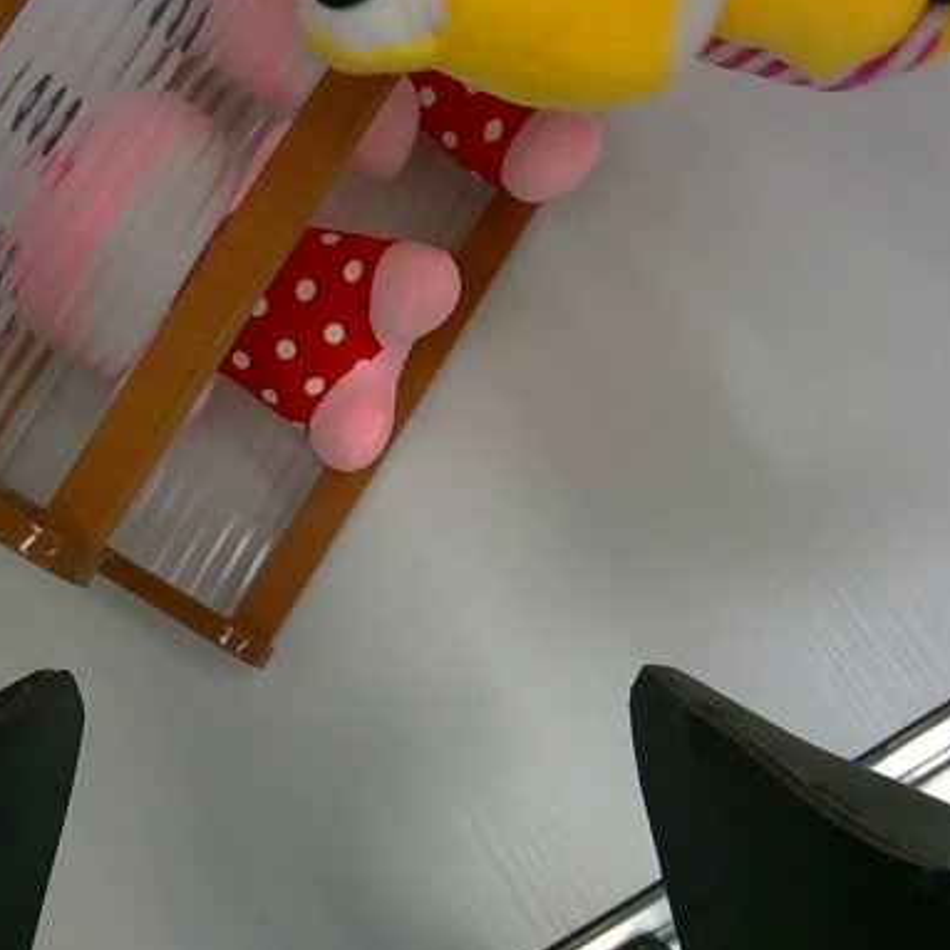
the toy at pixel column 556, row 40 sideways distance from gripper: Right 48 mm
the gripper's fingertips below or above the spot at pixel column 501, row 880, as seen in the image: Above
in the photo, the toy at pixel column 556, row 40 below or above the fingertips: Above
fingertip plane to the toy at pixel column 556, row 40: 165 mm
